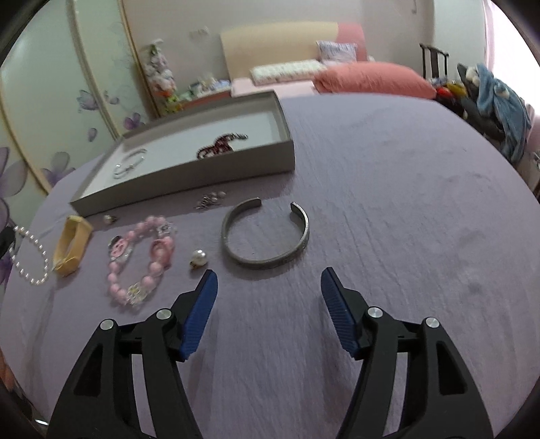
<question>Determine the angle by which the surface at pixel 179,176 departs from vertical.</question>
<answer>around 2 degrees</answer>
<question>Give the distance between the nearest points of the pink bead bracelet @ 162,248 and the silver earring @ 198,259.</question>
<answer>around 18 millimeters</answer>
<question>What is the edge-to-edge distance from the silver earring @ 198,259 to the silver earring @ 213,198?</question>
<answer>around 53 millimeters</answer>
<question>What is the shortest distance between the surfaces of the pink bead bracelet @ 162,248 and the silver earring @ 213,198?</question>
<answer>around 30 millimeters</answer>
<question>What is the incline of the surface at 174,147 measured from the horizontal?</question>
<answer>around 0 degrees</answer>
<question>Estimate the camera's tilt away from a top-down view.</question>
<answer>around 40 degrees</answer>
